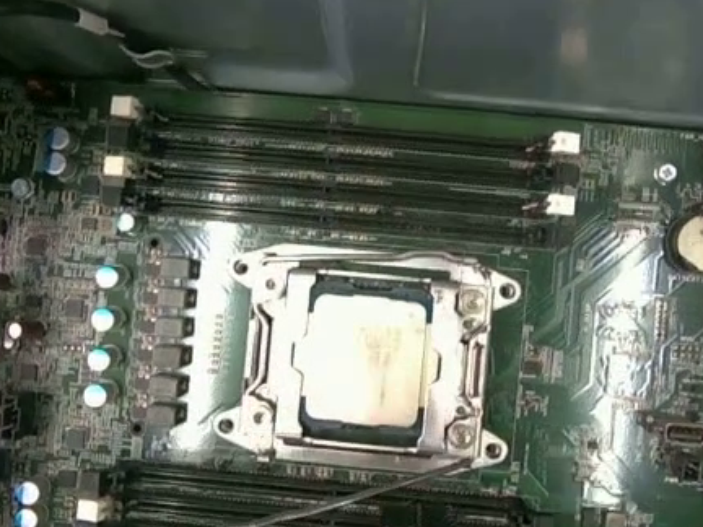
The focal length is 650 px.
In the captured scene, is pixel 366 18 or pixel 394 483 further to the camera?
pixel 394 483

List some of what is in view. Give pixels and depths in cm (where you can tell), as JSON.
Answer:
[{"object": "cpu", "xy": [366, 358], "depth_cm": 22.2}, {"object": "thin wire lever", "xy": [349, 500]}, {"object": "green motherboard", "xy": [624, 331], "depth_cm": 22.5}]

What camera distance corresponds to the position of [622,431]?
8.79 inches

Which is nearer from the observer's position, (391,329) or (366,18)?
(366,18)

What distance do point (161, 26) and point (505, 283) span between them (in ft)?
0.462

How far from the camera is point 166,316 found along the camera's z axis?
0.755ft

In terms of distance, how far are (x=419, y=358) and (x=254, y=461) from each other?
70mm

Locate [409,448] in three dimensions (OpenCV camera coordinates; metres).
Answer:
(0.020, 0.065, 0.223)

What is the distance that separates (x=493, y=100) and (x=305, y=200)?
0.248 ft

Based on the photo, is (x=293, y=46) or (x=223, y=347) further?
(x=223, y=347)

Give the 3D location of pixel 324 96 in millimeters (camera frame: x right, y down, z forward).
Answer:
(-10, -61, 239)

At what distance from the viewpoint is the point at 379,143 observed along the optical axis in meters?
0.232

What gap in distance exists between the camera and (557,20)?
0.534 ft

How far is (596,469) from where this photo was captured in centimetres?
22.3

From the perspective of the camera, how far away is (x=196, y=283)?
23.6 centimetres

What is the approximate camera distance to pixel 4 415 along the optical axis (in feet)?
0.748

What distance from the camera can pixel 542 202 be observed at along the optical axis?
21.7 centimetres

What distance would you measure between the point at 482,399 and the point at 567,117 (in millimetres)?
106
